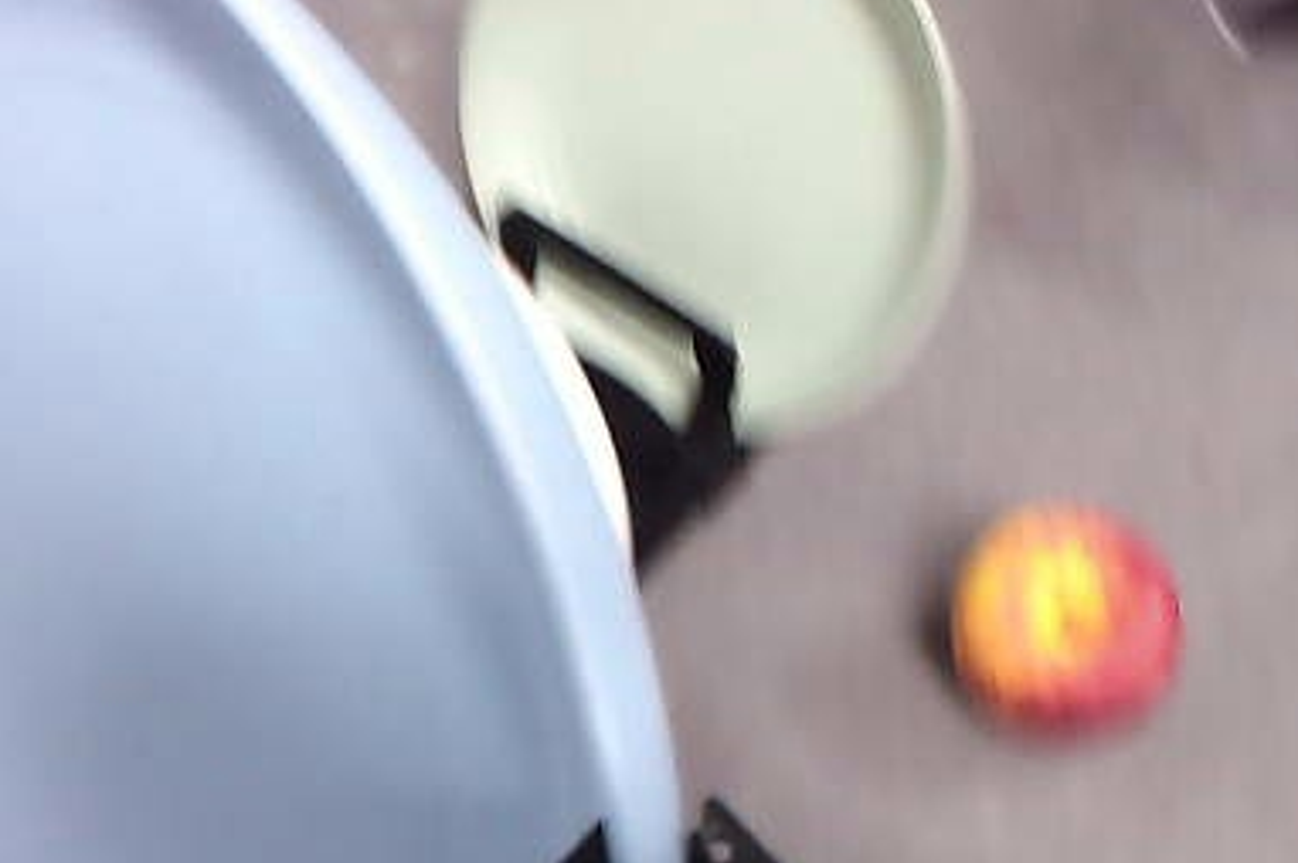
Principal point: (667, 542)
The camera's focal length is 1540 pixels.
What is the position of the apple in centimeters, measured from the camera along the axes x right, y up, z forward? (12.4, -2.3, 47.8)
